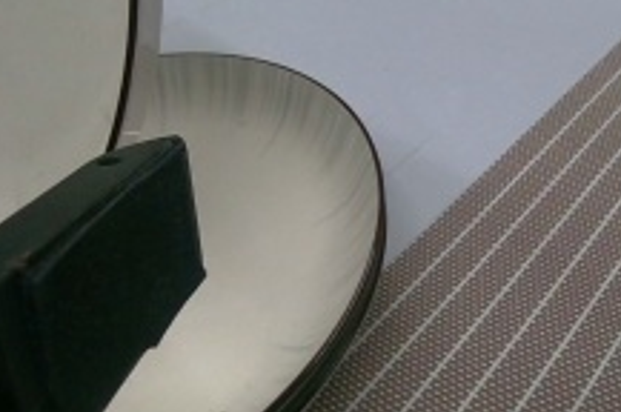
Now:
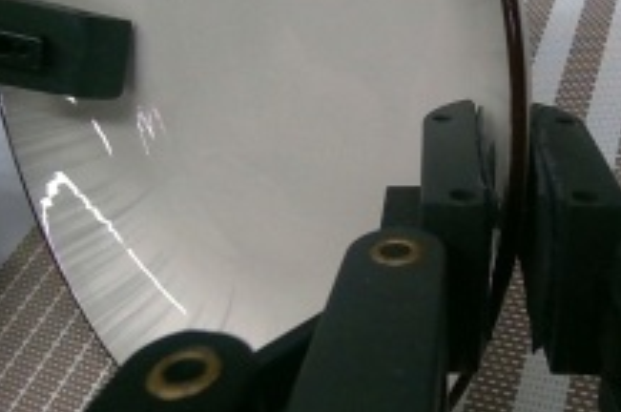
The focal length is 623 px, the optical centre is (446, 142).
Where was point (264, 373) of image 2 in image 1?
on the gripper
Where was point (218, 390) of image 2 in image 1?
on the gripper
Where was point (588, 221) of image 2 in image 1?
on the gripper
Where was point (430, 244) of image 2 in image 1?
on the gripper
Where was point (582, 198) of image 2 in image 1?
on the gripper
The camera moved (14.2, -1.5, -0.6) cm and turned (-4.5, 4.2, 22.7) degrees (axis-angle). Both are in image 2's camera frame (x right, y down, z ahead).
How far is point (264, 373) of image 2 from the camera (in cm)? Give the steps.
Same point in image 1: it moves with the camera, so can't triangulate
Estimated depth ≈ 6.2 cm
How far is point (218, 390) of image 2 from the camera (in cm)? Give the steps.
Same point in image 1: it moves with the camera, so can't triangulate
Estimated depth ≈ 5.4 cm
